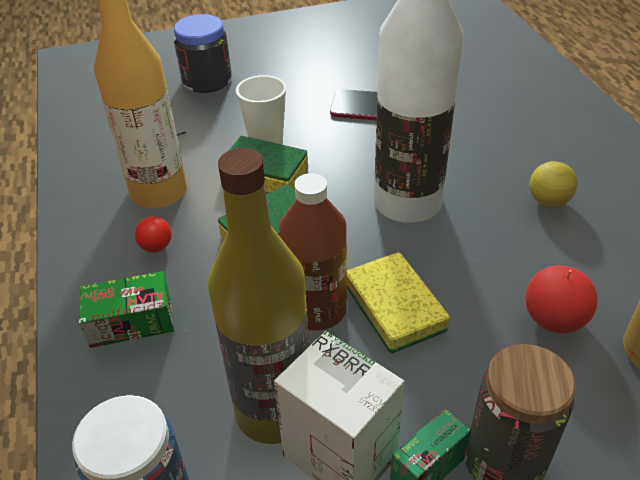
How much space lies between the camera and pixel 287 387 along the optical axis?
54.0 cm

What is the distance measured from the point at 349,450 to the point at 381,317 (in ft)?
0.685

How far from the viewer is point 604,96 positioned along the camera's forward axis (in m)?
1.045

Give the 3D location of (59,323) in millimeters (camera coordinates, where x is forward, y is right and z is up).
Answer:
(751, -286, -92)

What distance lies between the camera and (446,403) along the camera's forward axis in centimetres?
66.5

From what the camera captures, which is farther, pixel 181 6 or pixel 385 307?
pixel 181 6

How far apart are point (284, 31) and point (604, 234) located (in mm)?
676

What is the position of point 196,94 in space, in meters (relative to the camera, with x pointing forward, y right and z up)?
(1.081, -0.195, 0.230)

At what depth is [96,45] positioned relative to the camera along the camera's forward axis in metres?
1.206

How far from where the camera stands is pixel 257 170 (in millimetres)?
452

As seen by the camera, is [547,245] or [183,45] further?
[183,45]

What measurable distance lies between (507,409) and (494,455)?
2.49 inches

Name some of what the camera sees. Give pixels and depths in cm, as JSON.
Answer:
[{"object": "ball", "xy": [153, 234], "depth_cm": 79.8}, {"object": "jar", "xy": [202, 53], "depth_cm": 103.0}]

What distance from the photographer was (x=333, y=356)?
22.06 inches

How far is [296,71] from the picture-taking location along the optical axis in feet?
3.686

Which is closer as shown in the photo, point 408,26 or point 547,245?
point 408,26

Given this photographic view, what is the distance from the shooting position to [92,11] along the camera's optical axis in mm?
2917

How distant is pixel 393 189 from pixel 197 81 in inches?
16.18
